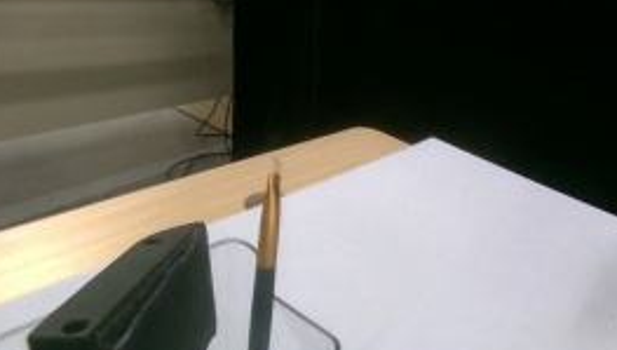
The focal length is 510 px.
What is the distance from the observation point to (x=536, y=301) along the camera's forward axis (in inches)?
13.76

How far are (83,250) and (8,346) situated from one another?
0.25m

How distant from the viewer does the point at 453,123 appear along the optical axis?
1.28 m

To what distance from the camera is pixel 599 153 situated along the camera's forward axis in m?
1.05

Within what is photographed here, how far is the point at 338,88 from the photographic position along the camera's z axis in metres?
1.51

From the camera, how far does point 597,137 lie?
105.1 cm

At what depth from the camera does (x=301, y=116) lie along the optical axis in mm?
1557

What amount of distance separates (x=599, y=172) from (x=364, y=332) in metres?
0.98

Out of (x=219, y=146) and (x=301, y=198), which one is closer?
(x=301, y=198)

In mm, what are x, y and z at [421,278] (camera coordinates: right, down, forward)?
(83, 76, 362)

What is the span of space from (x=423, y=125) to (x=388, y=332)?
43.03 inches

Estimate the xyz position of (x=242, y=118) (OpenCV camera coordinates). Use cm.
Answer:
(-17.7, -15.5, 147.7)

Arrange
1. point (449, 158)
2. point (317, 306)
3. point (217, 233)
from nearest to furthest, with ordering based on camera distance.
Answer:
point (317, 306), point (217, 233), point (449, 158)

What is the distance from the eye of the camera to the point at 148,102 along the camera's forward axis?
1.66m

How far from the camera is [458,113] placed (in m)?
1.27

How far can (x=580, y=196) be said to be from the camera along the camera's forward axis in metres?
1.10

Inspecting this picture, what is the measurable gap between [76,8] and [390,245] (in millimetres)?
1278

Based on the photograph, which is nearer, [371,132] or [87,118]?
[371,132]

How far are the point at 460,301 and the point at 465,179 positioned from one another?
210mm

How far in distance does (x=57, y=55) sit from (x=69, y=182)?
0.45 meters

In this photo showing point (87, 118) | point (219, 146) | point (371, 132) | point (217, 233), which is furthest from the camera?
point (219, 146)

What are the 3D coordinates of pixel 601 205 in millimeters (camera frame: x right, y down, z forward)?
(665, 67, 1078)

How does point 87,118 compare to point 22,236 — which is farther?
point 87,118
